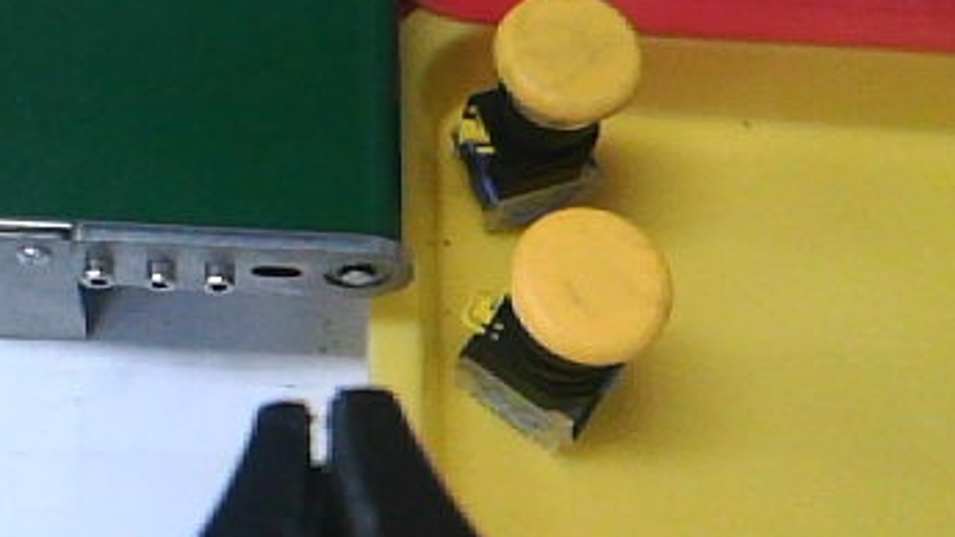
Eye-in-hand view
To fit around the yellow button @ (x=588, y=275), the fingers should spread 36 millimetres.
Out of the yellow tray and the yellow button @ (x=588, y=275), closest to the camera is the yellow button.
